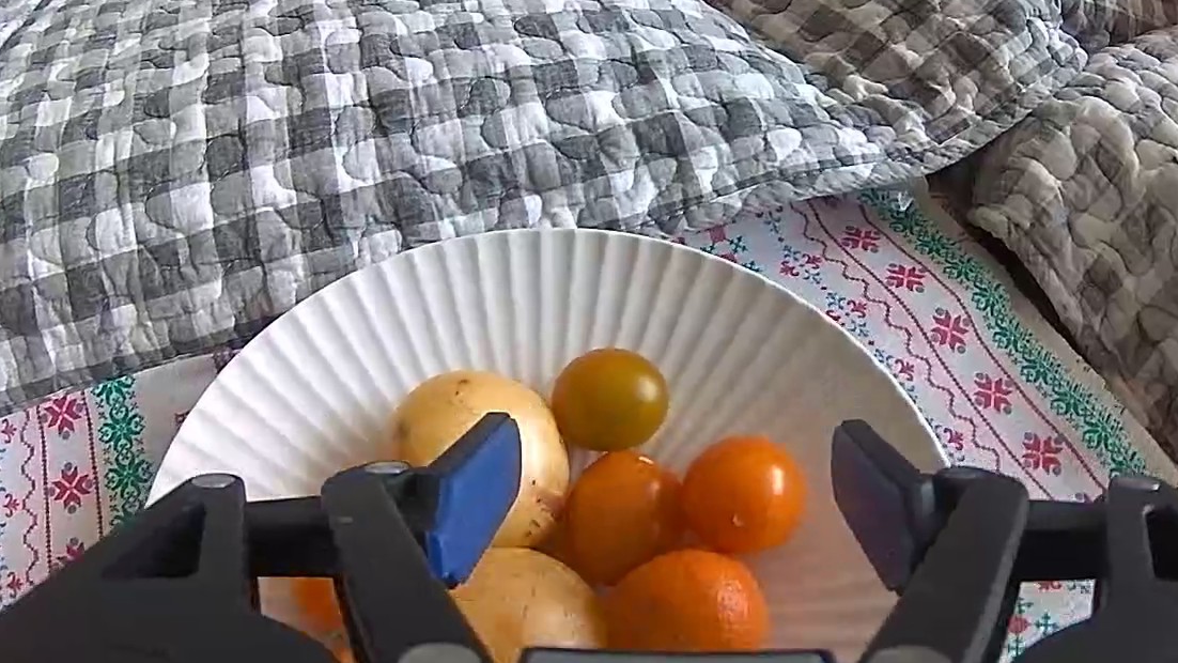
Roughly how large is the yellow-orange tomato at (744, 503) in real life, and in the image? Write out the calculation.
Real size ≈ 2.8 cm
Edges: (744, 436), (744, 552)
Apparent size = 552 - 436 = 116 px
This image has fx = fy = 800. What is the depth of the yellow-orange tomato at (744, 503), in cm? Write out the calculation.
Distance = focal length · real size / apparent size = 800 · 2.8 / 116 = 19.3 cm
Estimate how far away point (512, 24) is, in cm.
30.0
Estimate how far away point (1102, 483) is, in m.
0.239
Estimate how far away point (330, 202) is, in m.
0.248
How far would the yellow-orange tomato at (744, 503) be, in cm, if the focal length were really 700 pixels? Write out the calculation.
Distance = focal length · real size / apparent size = 700 · 2.8 / 116 = 16.9 cm
